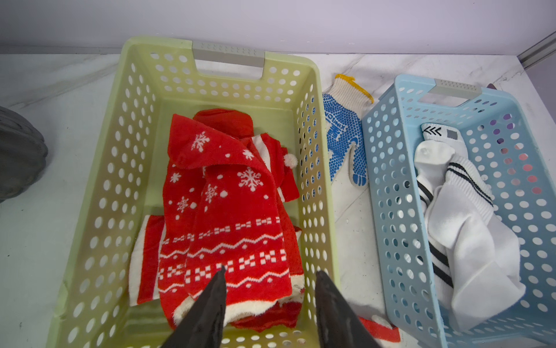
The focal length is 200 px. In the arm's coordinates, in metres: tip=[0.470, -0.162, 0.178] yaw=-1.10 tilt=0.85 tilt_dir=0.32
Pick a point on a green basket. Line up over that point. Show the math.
Green basket: pixel (161, 87)
Where the gripper would land: (259, 270)
Gap right in the picture: about -0.129 m
Gap up in the picture: about 0.199 m
Picture right, in the arm's axes = (cos(yaw), sin(yaw)) = (cos(-1.10), sin(-1.10)) = (0.454, -0.891)
Picture up, in the arm's axes = (-sin(yaw), cos(yaw)) = (0.891, 0.454)
Move = gap right * picture right + gap up * picture up = -0.129 * (0.454, -0.891) + 0.199 * (0.891, 0.454) = (0.119, 0.205) m
New position = tip + move = (0.470, -0.162) + (0.119, 0.205) = (0.589, 0.043) m
Length of the move = sqrt(0.119^2 + 0.205^2) = 0.237 m
Lined up before moving (within 0.02 m)? 0.237 >= 0.02, so no
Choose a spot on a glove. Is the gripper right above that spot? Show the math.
Glove: pixel (348, 100)
Where the gripper would land: (259, 270)
Gap right in the picture: about 0.147 m
Gap up in the picture: about 0.229 m
Picture right, in the arm's axes = (cos(yaw), sin(yaw)) = (cos(-1.10), sin(-1.10)) = (0.454, -0.891)
Picture up, in the arm's axes = (-sin(yaw), cos(yaw)) = (0.891, 0.454)
Move = gap right * picture right + gap up * picture up = 0.147 * (0.454, -0.891) + 0.229 * (0.891, 0.454) = (0.271, -0.027) m
New position = tip + move = (0.470, -0.162) + (0.271, -0.027) = (0.741, -0.189) m
Length of the move = sqrt(0.271^2 + (-0.027)^2) = 0.272 m
Lined up (within 0.02 m)? 0.272 >= 0.02, so no
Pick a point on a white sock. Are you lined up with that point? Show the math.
White sock: pixel (437, 132)
Where the gripper would land: (259, 270)
Gap right in the picture: about 0.297 m
Gap up in the picture: about 0.185 m
Picture right, in the arm's axes = (cos(yaw), sin(yaw)) = (cos(-1.10), sin(-1.10)) = (0.454, -0.891)
Picture up, in the arm's axes = (-sin(yaw), cos(yaw)) = (0.891, 0.454)
Move = gap right * picture right + gap up * picture up = 0.297 * (0.454, -0.891) + 0.185 * (0.891, 0.454) = (0.300, -0.181) m
New position = tip + move = (0.470, -0.162) + (0.300, -0.181) = (0.770, -0.343) m
Length of the move = sqrt(0.300^2 + (-0.181)^2) = 0.350 m
Lined up (within 0.02 m)? 0.350 >= 0.02, so no
